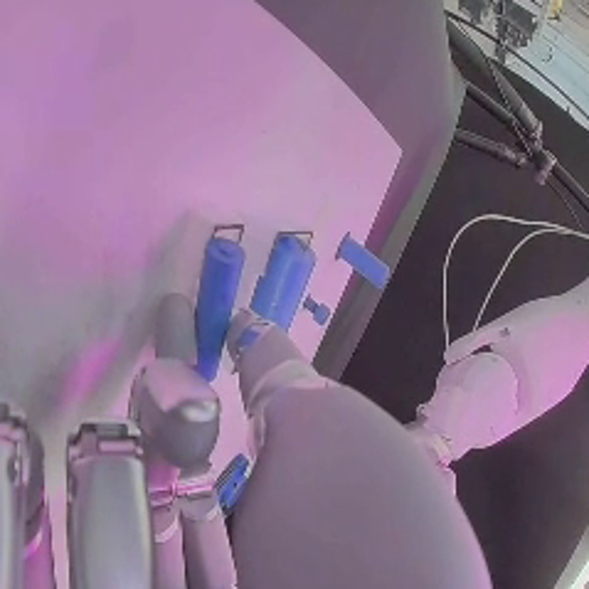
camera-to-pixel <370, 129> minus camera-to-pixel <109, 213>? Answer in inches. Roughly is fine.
6
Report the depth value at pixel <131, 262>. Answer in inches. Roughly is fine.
4
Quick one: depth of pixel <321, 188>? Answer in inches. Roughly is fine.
8
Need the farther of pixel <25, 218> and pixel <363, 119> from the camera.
pixel <363, 119>
